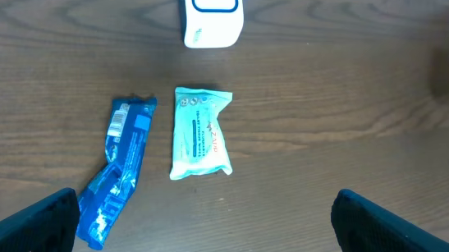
Input: What's the remaining forward stroke to the teal packet located at (200,158)? I need it in mm. Just the number.
Output: 209
Input: What advance is still needed to bring the fingertips level with the blue packet located at (104,198)? I need it in mm. Just the number.
Output: 158
Input: What's the sideways correction so the jaws line up with the blue packet located at (104,198)? I need it in mm.
Output: left 114
Input: If I wanted my jaws lined up with the teal packet located at (200,158), how far would I slide sideways? I need it in mm.
Output: left 4
